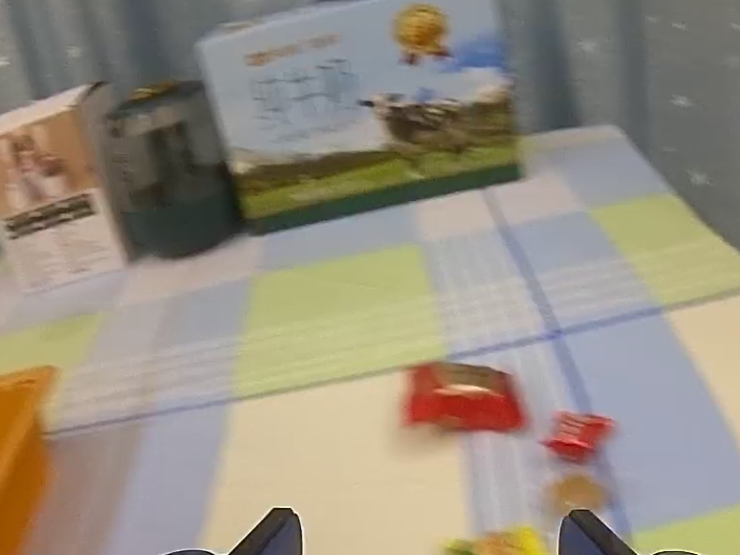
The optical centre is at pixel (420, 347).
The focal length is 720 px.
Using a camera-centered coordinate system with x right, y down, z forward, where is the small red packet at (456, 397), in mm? (15, 24, 395)
